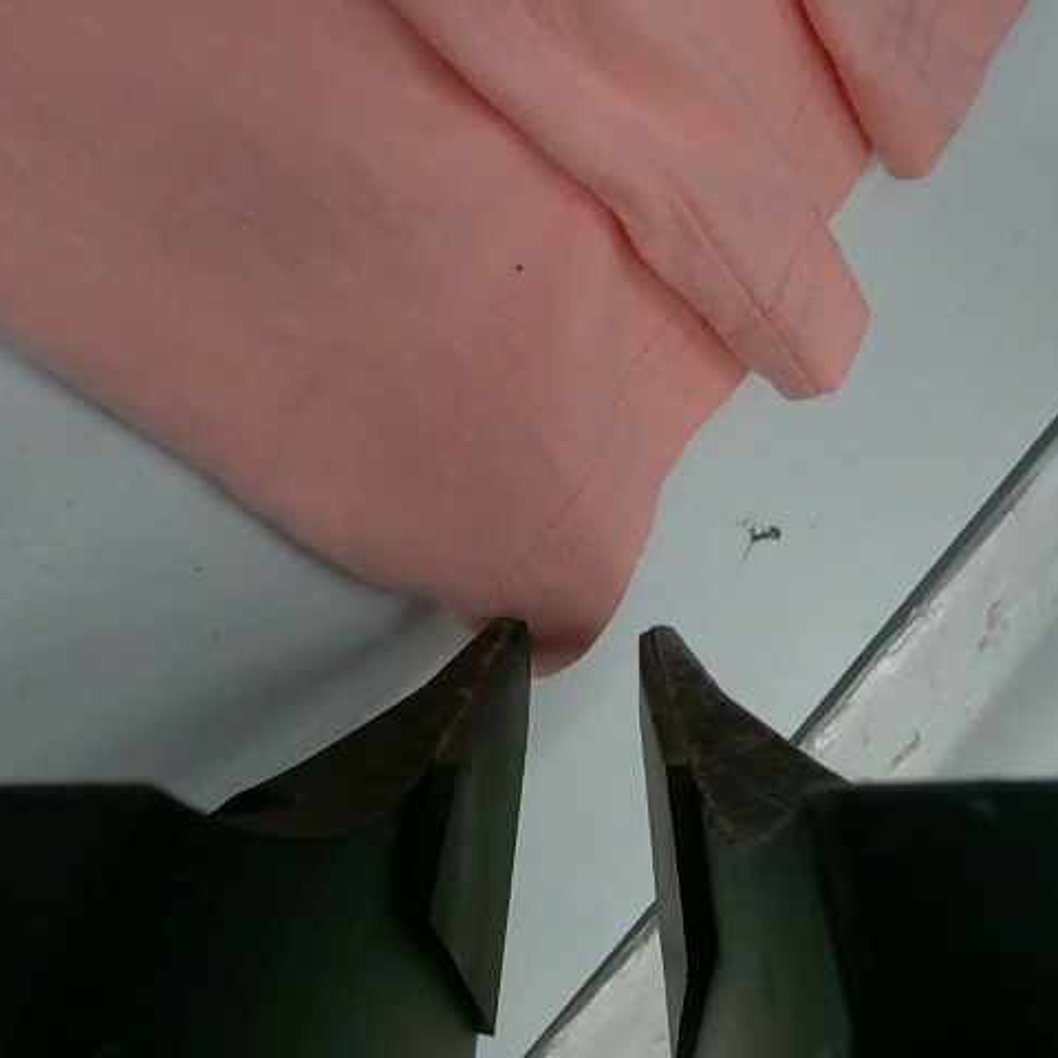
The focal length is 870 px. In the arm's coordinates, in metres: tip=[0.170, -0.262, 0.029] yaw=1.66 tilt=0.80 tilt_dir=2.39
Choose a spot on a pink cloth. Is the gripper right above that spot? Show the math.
Pink cloth: at (428, 265)
Spot straight below the gripper: (559, 618)
Gap right in the image ~ -0.016 m
Gap up in the image ~ 0.061 m
Image right, in the arm's axes = (cos(yaw), sin(yaw)) = (cos(1.66), sin(1.66)) = (-0.089, 0.996)
Image up, in the arm's axes = (-sin(yaw), cos(yaw)) = (-0.996, -0.089)
Move = gap right * image right + gap up * image up = -0.016 * (-0.089, 0.996) + 0.061 * (-0.996, -0.089) = (-0.059, -0.021) m
Target = tip + move = (0.170, -0.262) + (-0.059, -0.021) = (0.111, -0.283) m
Length of the move = sqrt((-0.059)**2 + (-0.021)**2) = 0.063 m
Lined up (within 0.02 m)? 0.063 >= 0.02, so no
